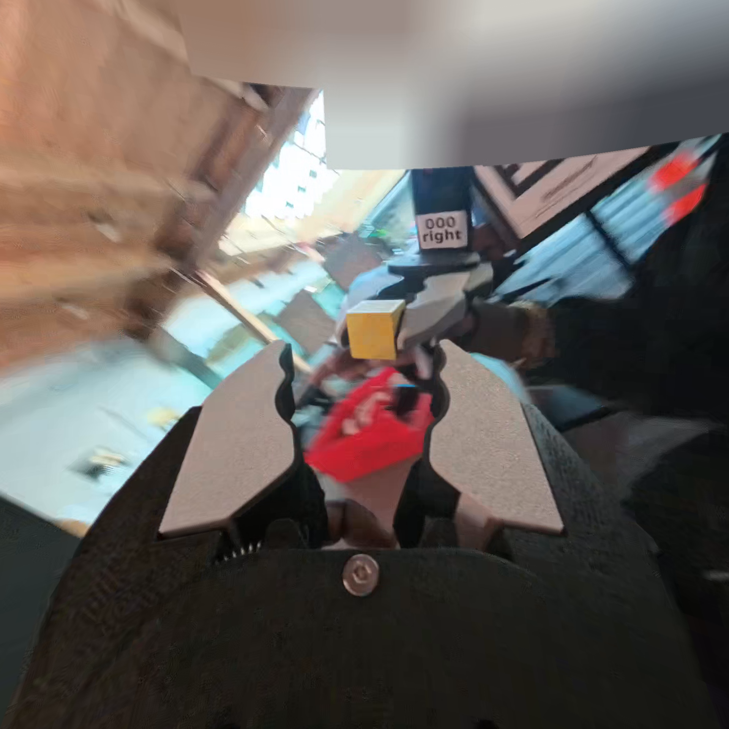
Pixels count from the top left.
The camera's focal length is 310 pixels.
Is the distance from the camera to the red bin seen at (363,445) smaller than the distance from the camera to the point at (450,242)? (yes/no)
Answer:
no
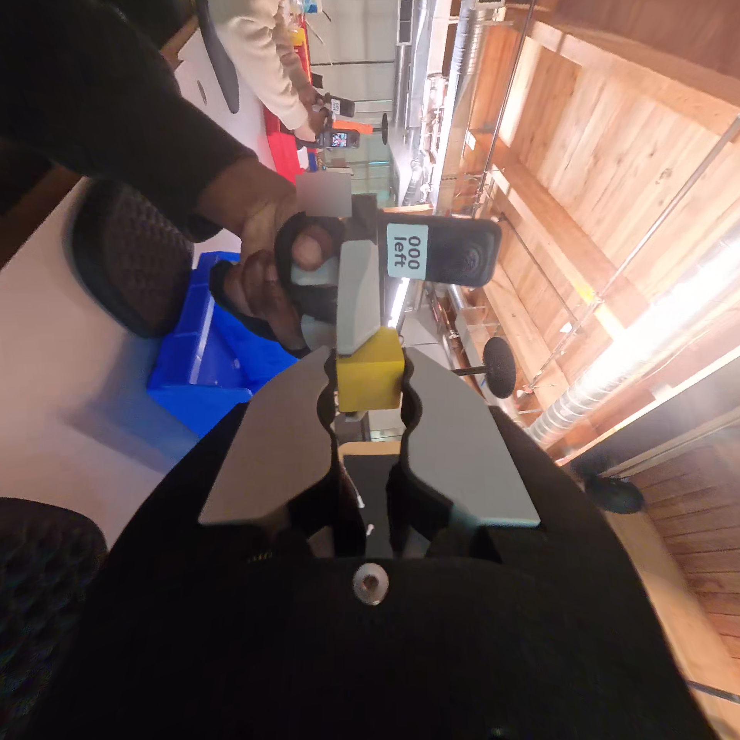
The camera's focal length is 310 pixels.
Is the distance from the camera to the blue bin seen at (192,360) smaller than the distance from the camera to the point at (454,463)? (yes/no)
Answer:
no
